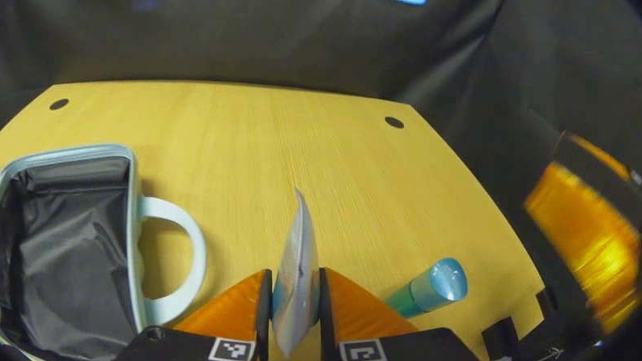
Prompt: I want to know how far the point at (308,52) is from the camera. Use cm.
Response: 55.1

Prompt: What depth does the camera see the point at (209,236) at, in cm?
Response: 27.1

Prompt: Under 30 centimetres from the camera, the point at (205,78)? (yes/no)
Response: no

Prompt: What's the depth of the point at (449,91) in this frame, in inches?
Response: 27.7

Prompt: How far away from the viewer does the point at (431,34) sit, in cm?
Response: 56.4

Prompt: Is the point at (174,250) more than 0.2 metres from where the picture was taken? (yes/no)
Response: yes

